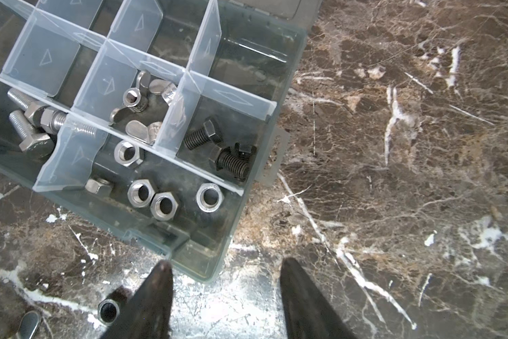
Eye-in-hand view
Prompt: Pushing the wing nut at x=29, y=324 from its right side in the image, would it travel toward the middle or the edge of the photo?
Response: the edge

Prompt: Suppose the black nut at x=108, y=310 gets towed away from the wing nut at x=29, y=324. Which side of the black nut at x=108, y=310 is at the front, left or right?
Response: right

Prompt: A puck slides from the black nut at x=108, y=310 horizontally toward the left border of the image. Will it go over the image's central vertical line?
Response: no

